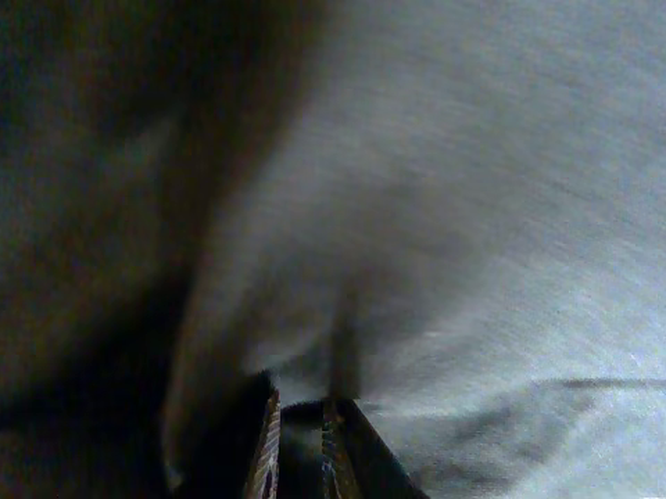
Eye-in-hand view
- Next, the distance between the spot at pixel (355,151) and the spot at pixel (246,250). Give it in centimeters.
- about 2.6 centimeters
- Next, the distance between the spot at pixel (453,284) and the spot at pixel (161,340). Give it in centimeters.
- about 6.0 centimeters
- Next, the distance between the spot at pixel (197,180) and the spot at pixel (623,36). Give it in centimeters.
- about 7.3 centimeters
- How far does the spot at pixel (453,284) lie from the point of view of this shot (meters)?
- about 0.093 meters
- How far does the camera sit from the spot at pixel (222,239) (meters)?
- about 0.079 meters
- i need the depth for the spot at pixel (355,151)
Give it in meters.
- about 0.078 meters
